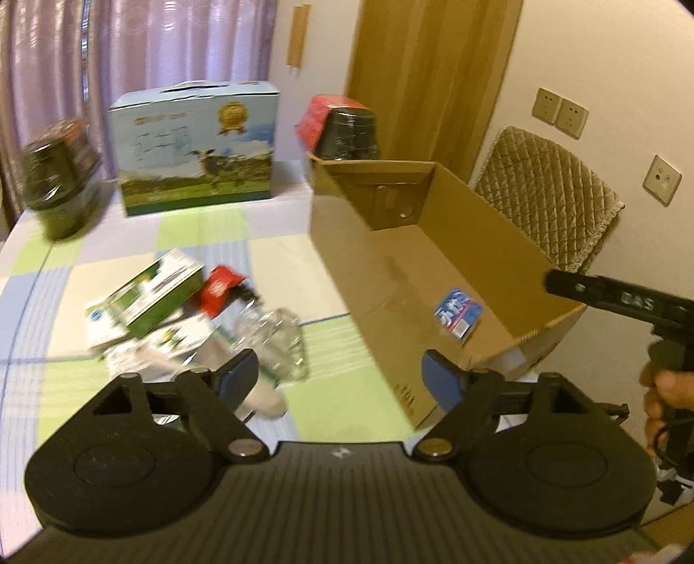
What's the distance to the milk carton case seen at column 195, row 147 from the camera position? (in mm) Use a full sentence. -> The distance between the camera and the milk carton case seen at column 195, row 147 comes out to 450 mm.
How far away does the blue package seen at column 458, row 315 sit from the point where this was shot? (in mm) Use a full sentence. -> The distance from the camera to the blue package seen at column 458, row 315 is 383 mm.
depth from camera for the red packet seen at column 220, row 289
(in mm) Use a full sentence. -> From the lens, the red packet seen at column 220, row 289 is about 369 mm away.
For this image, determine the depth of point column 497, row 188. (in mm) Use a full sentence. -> Point column 497, row 188 appears at a camera distance of 830 mm.
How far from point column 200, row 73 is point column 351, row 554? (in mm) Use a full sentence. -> The 3D distance between point column 351, row 554 and point column 200, row 73 comes to 1508 mm.
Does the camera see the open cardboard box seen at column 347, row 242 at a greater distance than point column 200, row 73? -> no
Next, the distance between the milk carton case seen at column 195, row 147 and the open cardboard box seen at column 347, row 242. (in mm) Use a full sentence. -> The straight-line distance between the milk carton case seen at column 195, row 147 and the open cardboard box seen at column 347, row 242 is 302 mm.
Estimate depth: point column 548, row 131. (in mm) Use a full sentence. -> Along the camera's viewing axis, point column 548, row 131 is 691 mm out.
